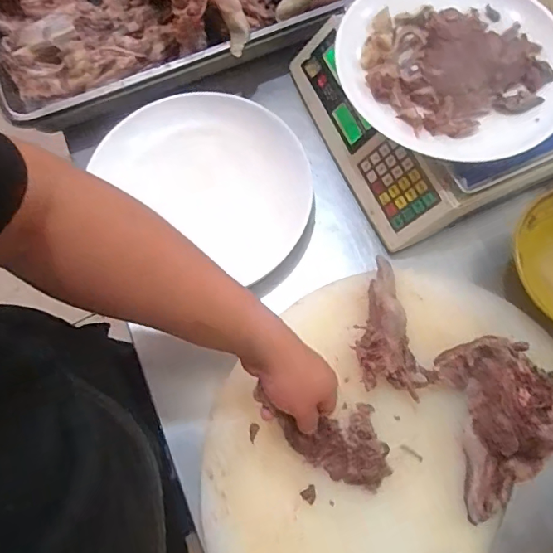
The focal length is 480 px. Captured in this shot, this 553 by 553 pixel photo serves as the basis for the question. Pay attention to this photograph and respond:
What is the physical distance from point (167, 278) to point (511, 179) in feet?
1.396

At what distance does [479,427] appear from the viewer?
508mm

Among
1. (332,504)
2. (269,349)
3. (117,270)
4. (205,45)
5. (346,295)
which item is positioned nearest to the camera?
(117,270)

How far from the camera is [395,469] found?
527 millimetres

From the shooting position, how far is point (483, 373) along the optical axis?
0.509m

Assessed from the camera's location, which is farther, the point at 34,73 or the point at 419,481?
the point at 34,73

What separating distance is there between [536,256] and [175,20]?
22.17 inches

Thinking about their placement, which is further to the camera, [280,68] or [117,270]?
[280,68]

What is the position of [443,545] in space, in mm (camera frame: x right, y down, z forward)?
(172, 272, 502)

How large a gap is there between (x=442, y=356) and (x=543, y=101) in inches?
13.18

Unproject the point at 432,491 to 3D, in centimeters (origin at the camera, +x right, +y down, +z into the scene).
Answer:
(16.5, 22.4, 51.4)

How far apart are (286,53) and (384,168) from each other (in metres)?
0.262

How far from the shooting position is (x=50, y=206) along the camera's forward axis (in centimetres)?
34.2

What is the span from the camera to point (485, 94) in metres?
0.557

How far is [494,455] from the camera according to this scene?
1.639 feet

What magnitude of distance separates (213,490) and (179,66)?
0.532 m

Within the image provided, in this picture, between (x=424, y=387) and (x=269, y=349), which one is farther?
(x=424, y=387)

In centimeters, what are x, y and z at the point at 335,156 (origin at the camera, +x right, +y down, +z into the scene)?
(8.6, -17.5, 67.8)

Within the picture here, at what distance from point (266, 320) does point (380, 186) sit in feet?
0.965

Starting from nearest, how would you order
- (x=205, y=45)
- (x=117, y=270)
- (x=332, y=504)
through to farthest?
(x=117, y=270) → (x=332, y=504) → (x=205, y=45)

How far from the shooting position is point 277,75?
28.43 inches

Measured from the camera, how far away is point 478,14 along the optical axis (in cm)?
60.2

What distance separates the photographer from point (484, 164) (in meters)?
0.536
